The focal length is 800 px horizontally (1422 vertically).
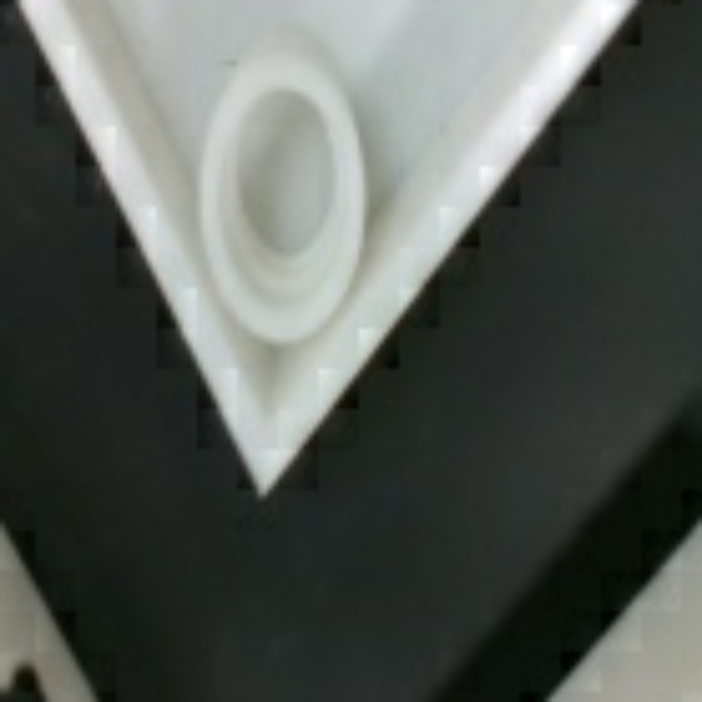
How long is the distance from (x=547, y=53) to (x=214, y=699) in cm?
12.3

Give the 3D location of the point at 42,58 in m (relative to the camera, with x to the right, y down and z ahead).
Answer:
(-0.069, -0.037, 0.177)

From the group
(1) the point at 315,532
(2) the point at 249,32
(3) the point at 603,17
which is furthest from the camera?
(1) the point at 315,532

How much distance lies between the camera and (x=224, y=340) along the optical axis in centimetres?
16.0

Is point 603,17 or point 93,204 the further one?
point 93,204

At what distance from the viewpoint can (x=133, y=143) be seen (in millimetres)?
155

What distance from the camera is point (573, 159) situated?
0.190 meters

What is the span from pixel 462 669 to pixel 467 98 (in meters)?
0.085

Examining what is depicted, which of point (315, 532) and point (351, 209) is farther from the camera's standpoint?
point (315, 532)

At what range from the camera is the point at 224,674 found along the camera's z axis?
20.7 cm

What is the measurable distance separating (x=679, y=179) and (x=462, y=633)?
0.272ft

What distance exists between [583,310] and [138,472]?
111 millimetres

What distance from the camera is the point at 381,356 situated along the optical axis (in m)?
0.195

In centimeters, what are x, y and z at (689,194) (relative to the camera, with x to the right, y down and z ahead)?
(8.1, -2.1, 19.4)

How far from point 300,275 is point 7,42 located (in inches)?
2.84

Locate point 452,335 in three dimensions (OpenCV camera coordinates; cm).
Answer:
(2.5, -0.2, 19.5)

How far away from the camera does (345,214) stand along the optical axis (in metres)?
0.161

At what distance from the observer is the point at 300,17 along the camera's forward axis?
17.8 cm

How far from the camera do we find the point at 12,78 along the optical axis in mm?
177

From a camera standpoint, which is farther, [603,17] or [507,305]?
[507,305]

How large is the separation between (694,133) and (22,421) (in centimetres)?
16.5

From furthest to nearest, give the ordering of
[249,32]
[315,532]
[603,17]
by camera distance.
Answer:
[315,532]
[249,32]
[603,17]

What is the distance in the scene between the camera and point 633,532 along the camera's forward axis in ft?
0.684
